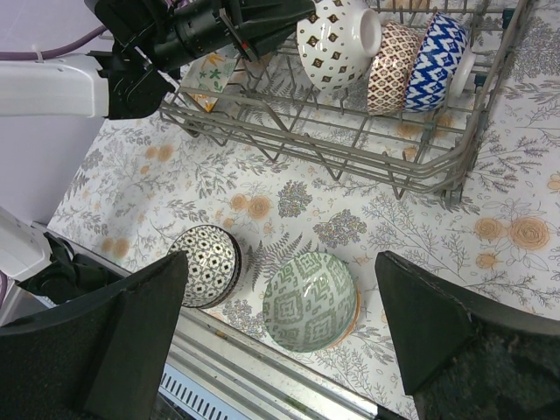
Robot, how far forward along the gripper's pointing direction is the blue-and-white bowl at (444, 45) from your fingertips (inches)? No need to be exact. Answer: The gripper's remaining advance to be level with the blue-and-white bowl at (444, 45) is 11 inches.
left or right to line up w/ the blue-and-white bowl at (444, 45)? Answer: In this image, the blue-and-white bowl at (444, 45) sits on the gripper's right.
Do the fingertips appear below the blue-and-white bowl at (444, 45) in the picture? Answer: Yes.
